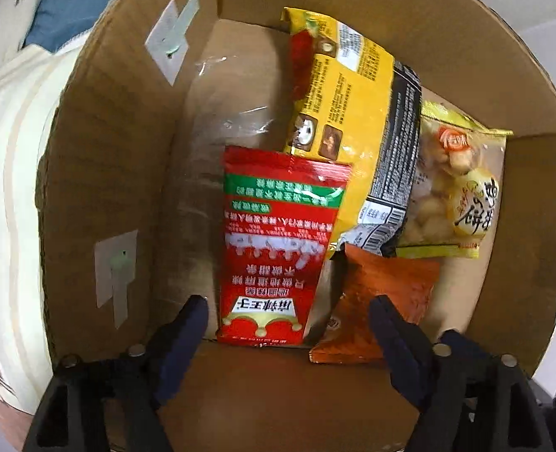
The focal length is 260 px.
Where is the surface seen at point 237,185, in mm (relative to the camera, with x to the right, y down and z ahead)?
(-18, -18, 111)

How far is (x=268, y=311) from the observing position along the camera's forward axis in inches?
5.59

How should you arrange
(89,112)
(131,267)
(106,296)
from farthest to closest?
1. (131,267)
2. (106,296)
3. (89,112)

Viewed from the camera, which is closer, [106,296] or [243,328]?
[106,296]

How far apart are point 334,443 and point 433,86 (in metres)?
0.259

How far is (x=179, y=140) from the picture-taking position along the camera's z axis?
0.144 metres

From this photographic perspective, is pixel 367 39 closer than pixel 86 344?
No

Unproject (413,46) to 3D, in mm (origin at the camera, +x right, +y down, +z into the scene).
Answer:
(92, -126, 127)

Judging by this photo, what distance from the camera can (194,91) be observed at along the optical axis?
14.1 cm

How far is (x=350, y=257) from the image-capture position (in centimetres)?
14.7

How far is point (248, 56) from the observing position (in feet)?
0.462

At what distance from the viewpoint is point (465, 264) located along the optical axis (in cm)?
18.5

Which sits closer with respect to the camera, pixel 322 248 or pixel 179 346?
pixel 179 346

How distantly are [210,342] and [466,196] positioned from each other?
0.649ft

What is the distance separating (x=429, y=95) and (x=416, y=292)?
0.156 m

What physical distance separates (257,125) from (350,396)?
0.571ft

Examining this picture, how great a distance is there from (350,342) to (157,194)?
5.87 inches

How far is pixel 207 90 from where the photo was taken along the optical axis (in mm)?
142

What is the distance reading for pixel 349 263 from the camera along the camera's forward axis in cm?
15.0

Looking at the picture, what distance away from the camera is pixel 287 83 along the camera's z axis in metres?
0.146

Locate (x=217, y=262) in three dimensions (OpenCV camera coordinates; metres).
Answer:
(-0.038, 0.023, 0.155)

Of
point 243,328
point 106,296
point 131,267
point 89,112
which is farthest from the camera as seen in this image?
point 243,328

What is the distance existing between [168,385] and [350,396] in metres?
0.111
